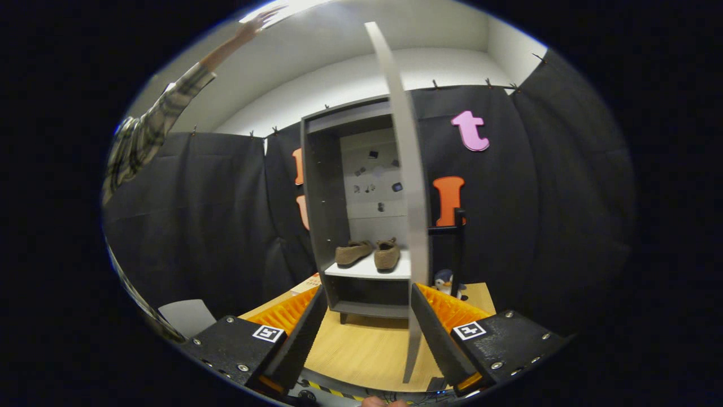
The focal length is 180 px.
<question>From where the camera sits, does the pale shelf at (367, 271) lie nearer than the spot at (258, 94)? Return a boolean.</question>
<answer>True</answer>
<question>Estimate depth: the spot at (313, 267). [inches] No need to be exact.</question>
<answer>~48 inches.</answer>
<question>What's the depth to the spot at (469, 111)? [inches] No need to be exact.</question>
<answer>~30 inches.</answer>
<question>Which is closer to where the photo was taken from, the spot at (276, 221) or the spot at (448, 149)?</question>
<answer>The spot at (448, 149).</answer>
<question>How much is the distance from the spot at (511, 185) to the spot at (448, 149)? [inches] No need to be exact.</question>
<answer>~16 inches.</answer>
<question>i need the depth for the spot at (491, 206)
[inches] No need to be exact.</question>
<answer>~31 inches.</answer>
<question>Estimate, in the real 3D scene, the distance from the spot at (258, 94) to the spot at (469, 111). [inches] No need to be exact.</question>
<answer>~110 inches.</answer>
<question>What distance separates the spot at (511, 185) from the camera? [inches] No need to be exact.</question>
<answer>~29 inches.</answer>
